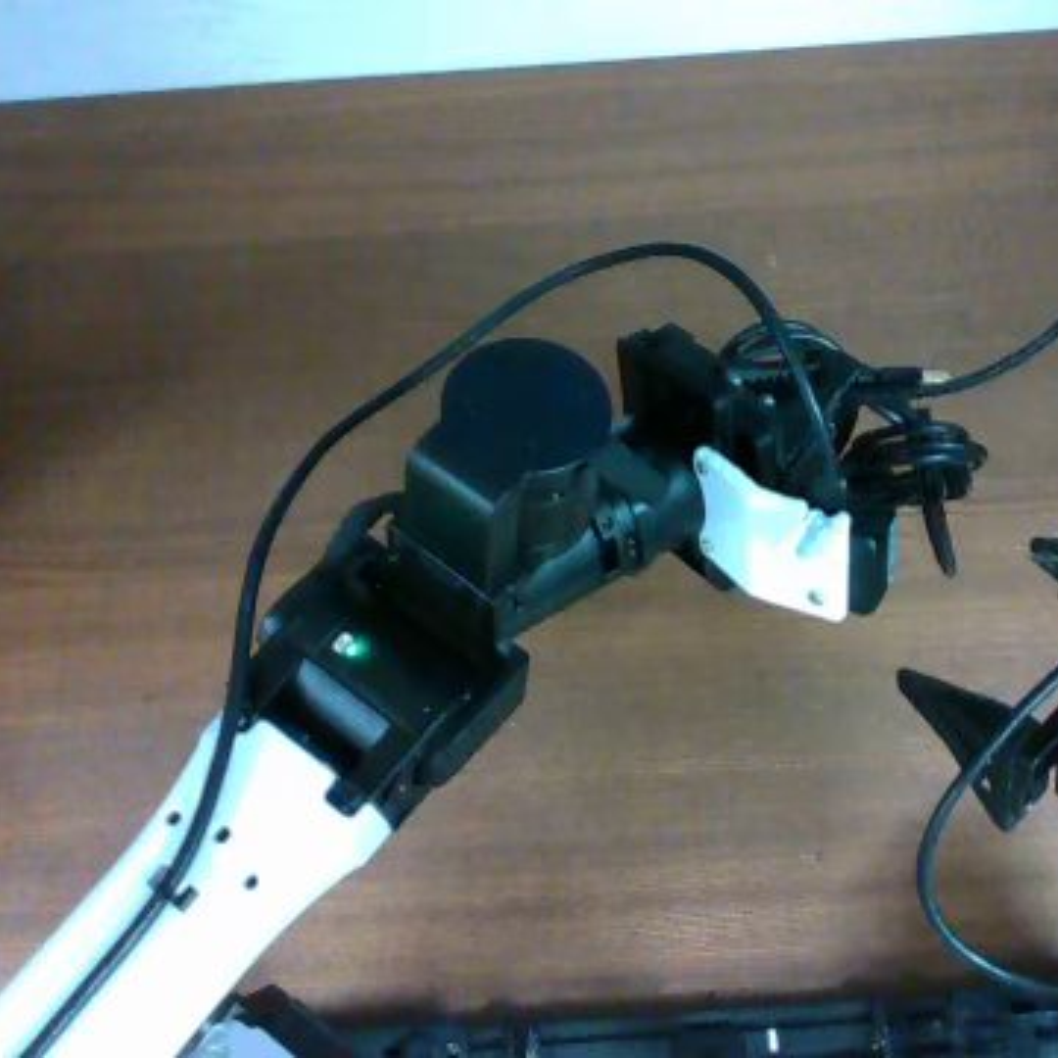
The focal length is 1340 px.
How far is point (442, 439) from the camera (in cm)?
42.6
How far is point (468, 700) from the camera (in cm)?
46.3
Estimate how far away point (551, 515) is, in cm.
44.6
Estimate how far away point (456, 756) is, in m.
0.468
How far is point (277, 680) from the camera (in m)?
0.453
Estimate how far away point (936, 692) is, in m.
0.578
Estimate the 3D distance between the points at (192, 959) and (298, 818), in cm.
5.3
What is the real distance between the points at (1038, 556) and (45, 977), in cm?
45.4
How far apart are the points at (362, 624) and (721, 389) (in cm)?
15.8
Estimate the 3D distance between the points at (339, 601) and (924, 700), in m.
0.269
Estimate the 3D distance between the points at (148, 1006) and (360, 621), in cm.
13.7
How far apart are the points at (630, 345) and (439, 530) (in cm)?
13.7
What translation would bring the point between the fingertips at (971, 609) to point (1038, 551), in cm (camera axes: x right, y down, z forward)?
3.6, -2.7, 1.6
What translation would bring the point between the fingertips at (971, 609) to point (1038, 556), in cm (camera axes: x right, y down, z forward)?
3.7, -2.4, 1.8
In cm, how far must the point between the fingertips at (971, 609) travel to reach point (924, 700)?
5.4
